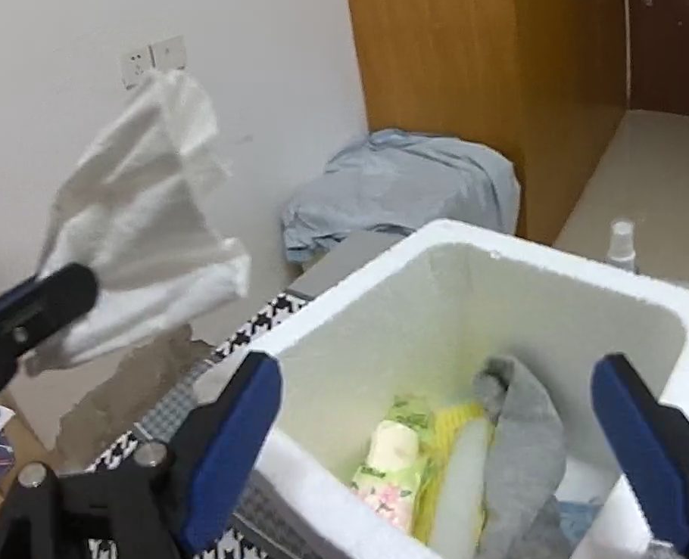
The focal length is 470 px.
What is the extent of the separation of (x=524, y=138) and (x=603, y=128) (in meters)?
1.451

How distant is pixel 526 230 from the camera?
145.8 cm

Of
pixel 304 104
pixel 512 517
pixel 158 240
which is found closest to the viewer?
pixel 158 240

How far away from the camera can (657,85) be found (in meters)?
2.742

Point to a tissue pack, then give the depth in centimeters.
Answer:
(392, 458), 24.7 centimeters

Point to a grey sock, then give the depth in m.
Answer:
(525, 461), 0.214 m

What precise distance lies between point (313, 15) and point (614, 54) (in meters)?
2.172

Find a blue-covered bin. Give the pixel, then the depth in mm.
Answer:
[403, 181], 1306 mm

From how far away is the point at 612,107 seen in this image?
2445 millimetres

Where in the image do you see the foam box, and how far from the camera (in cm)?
(358, 310), 22.9 cm

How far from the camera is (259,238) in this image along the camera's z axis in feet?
4.485

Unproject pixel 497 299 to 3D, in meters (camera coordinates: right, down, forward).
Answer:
(0.083, 0.012, 0.243)

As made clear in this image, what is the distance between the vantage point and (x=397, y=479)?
0.237 meters

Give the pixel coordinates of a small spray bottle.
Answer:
(621,242)

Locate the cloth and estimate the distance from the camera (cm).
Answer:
[146, 212], 13.4 cm

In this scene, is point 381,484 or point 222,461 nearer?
point 222,461

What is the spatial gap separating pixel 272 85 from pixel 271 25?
0.587 feet

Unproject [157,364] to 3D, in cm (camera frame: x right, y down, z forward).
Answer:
(-50.7, 23.3, 116.5)

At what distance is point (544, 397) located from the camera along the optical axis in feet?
0.786

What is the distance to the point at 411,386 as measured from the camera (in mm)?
272

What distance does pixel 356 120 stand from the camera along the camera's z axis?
1.570 meters

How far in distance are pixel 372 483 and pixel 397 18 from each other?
1.428 m

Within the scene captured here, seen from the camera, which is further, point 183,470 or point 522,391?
point 522,391
